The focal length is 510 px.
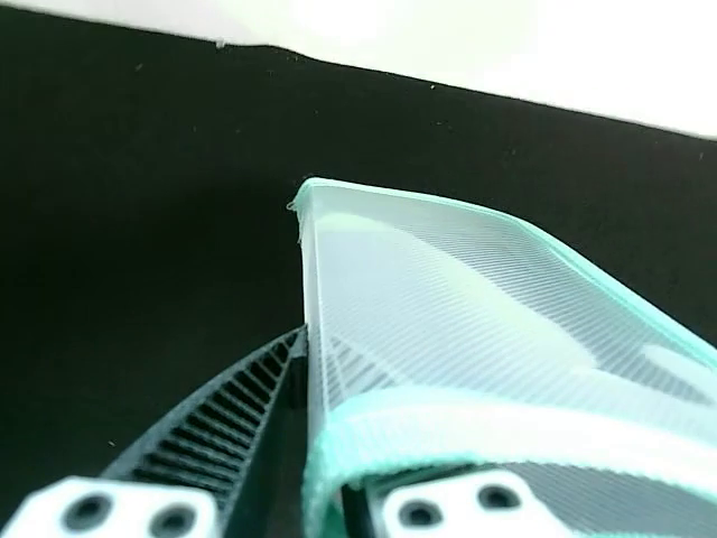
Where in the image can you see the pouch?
(448,302)

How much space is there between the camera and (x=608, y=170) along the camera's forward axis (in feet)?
1.253

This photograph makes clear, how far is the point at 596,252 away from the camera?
35.5 cm

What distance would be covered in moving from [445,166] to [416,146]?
0.084ft

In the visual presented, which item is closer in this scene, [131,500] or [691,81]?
[131,500]

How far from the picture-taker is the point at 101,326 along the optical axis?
29.5 centimetres

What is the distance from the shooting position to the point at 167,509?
72 millimetres

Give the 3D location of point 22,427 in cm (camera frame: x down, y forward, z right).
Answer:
(8.8, 27.2, -17.2)

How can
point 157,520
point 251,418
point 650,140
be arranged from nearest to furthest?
point 157,520 < point 251,418 < point 650,140

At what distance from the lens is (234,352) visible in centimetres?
30.0

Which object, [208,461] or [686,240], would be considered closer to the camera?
[208,461]

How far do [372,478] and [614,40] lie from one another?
425mm

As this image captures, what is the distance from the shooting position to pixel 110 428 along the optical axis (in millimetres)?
277

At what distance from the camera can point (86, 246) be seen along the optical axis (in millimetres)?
312

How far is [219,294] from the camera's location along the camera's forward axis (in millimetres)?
311

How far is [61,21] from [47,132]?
0.094 metres

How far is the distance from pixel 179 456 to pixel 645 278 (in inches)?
14.06

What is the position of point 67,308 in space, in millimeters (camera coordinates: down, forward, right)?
(27, 297, -162)
